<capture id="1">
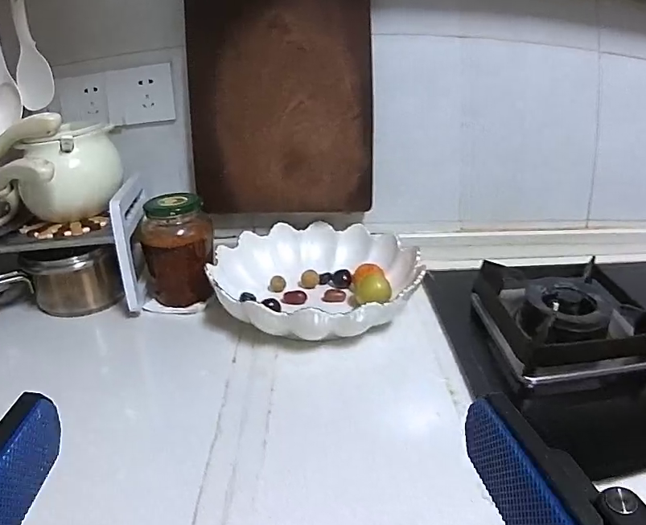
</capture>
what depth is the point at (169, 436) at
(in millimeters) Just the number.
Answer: 435
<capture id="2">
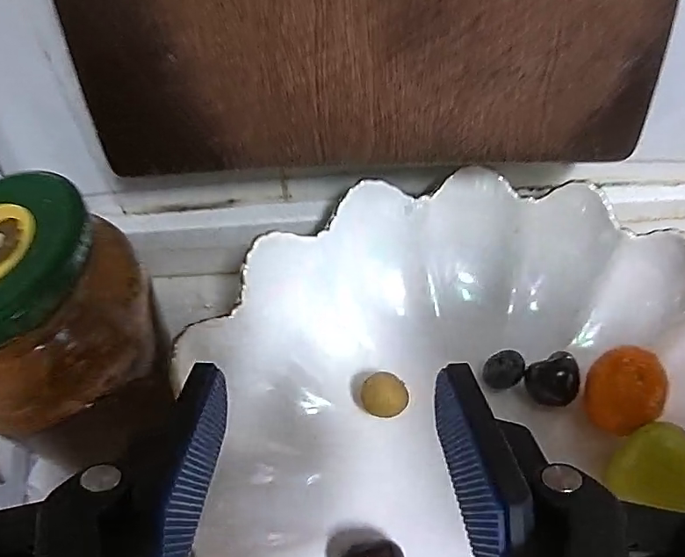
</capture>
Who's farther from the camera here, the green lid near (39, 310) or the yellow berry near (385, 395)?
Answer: yellow berry
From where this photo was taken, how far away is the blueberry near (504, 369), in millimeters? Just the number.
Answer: 260
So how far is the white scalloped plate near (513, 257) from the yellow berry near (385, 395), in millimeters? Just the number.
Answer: 107
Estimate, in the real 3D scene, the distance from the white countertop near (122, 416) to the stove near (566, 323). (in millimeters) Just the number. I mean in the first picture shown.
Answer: 498
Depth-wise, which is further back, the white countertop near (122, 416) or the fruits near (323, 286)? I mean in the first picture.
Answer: fruits
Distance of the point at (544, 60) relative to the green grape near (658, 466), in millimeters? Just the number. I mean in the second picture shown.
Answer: 181
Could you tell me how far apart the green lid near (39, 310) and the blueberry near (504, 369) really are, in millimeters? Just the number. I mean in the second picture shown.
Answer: 210
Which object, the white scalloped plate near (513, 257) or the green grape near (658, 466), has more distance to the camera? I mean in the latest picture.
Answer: white scalloped plate
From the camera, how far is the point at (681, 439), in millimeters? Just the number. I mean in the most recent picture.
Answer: 197
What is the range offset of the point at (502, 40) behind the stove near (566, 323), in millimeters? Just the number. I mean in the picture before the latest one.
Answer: 154
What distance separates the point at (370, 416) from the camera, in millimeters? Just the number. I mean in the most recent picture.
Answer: 264
